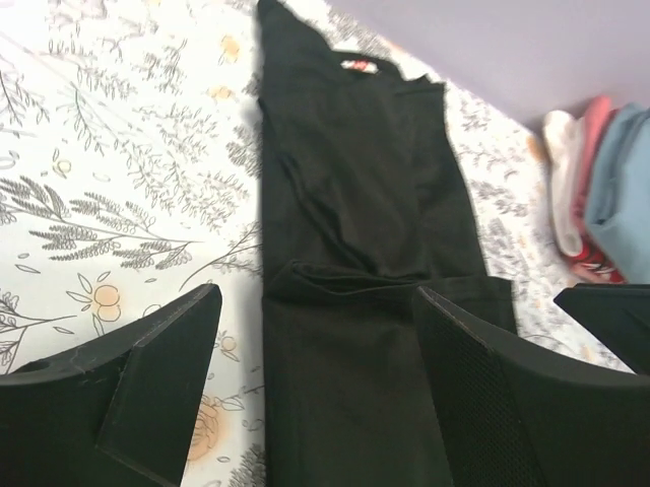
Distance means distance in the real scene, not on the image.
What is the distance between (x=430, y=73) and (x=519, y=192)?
0.564 feet

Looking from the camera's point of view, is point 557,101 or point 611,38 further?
point 557,101

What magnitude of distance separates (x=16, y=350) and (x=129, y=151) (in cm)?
10.9

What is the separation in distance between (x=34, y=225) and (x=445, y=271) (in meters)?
0.270

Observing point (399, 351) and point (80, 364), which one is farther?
point (399, 351)

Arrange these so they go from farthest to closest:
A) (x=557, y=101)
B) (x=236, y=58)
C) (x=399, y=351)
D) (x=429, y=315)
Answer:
1. (x=557, y=101)
2. (x=236, y=58)
3. (x=399, y=351)
4. (x=429, y=315)

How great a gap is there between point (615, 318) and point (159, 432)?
0.256m

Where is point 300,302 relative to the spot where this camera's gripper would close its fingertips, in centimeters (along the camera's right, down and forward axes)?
(-0.8, 1.3, 7.2)

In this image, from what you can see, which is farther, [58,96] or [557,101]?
[557,101]

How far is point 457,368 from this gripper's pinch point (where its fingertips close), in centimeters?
6.2

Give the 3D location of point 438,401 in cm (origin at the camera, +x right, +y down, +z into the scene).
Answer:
(3.6, 4.6, 11.8)

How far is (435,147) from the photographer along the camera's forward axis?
1.244 feet

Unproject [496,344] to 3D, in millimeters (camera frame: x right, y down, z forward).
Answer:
(40, 22, 89)

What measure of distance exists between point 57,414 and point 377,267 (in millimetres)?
218

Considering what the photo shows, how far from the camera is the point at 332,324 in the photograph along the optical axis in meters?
0.231

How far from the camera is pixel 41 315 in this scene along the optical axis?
16.7cm

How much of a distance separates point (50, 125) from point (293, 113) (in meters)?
0.148

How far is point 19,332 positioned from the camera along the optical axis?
16.1cm

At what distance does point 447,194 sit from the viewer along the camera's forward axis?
0.351 m

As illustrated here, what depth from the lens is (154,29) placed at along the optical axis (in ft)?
0.809

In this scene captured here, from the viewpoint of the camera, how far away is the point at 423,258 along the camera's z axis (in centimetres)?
30.3

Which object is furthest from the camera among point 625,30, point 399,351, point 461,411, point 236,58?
point 625,30

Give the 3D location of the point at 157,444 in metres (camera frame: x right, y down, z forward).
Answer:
(-0.039, 0.048, 0.095)

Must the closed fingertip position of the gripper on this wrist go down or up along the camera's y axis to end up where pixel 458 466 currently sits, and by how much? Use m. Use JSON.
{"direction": "down", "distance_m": 0.039}

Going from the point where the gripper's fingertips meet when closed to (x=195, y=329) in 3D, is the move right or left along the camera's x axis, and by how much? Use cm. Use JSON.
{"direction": "left", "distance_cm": 3.6}

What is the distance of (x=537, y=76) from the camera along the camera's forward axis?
0.477m

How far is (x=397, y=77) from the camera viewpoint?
15.04 inches
